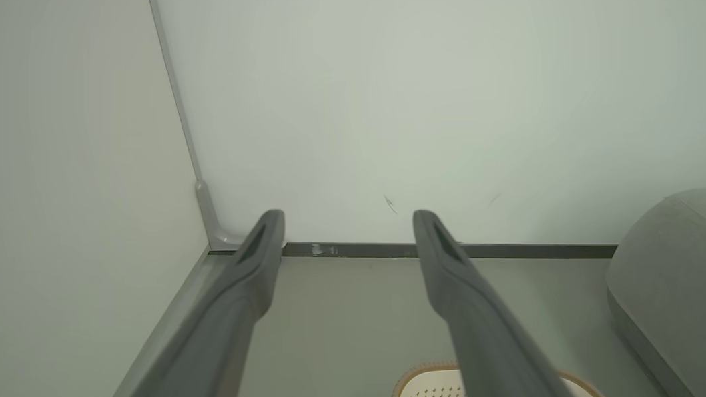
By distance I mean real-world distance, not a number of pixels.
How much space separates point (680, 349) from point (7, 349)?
0.97 metres

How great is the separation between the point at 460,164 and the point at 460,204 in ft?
0.39

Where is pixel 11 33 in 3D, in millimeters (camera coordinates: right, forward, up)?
(-436, 384, 211)

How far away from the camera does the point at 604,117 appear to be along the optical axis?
74.1 centimetres

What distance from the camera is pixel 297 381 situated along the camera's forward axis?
2.123 ft

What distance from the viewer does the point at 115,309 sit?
0.55 metres

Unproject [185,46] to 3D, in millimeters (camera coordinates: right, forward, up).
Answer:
(-386, 734, 351)

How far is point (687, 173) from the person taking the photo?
31.24 inches

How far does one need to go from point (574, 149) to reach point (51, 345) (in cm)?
108.0

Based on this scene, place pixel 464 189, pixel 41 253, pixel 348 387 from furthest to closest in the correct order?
pixel 464 189 → pixel 348 387 → pixel 41 253

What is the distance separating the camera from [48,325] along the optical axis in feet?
1.40

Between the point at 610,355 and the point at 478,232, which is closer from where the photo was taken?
the point at 610,355

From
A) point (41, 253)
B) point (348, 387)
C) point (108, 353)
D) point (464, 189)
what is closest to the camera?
point (41, 253)

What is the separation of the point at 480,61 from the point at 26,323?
35.25 inches

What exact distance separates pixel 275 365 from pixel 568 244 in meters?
0.85

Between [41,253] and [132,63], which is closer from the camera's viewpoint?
[41,253]

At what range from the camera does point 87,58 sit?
0.51 metres

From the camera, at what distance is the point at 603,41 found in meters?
0.66

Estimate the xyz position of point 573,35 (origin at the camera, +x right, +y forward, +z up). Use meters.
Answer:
(0.468, 0.662, 0.348)

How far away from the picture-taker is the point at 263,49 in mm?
727

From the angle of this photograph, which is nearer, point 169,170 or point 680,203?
point 680,203

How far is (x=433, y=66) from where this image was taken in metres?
0.72

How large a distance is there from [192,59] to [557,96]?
849 mm
